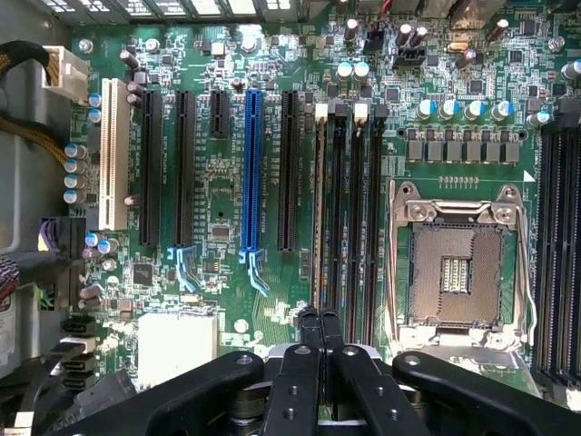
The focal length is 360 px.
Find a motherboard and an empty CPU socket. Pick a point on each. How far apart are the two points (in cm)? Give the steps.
Motherboard: at (218, 182), depth ≈ 21.1 cm
Empty CPU socket: at (458, 272), depth ≈ 19.9 cm
Offset in the image plane ≈ 14.6 cm
Depth offset = 21.1 - 19.9 = 1.2 cm
Straight-line distance = √(offset in the image plane² + depth offset²) = √(14.6² + 1.2²) = 14.6 cm
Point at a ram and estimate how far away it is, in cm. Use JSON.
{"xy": [320, 209], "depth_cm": 20.2}
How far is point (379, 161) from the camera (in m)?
0.20
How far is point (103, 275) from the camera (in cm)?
21.7
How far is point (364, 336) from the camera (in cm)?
20.1
